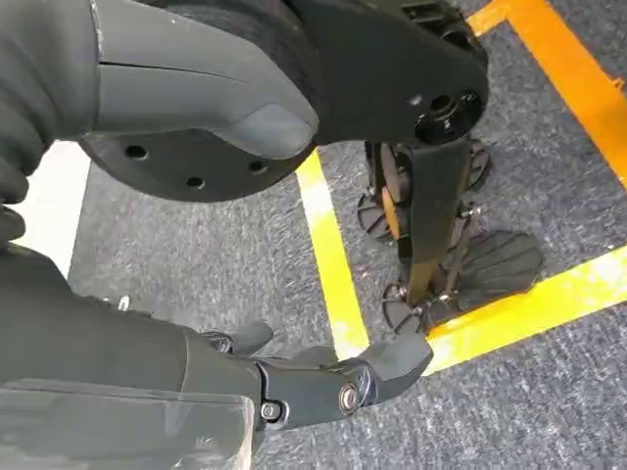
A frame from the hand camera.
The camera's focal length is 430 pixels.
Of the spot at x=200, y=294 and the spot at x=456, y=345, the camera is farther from the spot at x=200, y=294.
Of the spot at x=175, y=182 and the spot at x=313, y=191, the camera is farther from the spot at x=313, y=191.
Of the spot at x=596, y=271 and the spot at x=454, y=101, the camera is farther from the spot at x=596, y=271.
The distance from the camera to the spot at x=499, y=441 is 56 cm.
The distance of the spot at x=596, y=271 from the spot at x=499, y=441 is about 26 cm.
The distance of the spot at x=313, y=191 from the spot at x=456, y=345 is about 46 cm.
